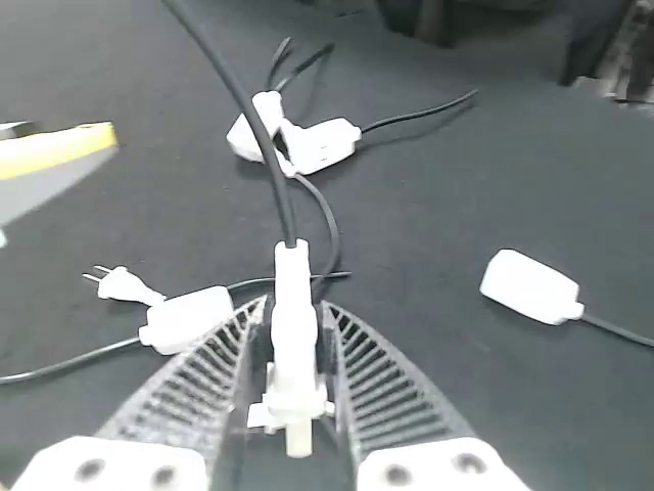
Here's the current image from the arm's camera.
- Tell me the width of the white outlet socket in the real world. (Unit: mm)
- approx. 33 mm
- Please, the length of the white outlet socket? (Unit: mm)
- approx. 63 mm
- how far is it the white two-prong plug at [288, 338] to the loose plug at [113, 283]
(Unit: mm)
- approx. 222 mm
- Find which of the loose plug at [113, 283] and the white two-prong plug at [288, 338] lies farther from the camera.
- the loose plug
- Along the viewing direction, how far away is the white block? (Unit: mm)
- approx. 278 mm
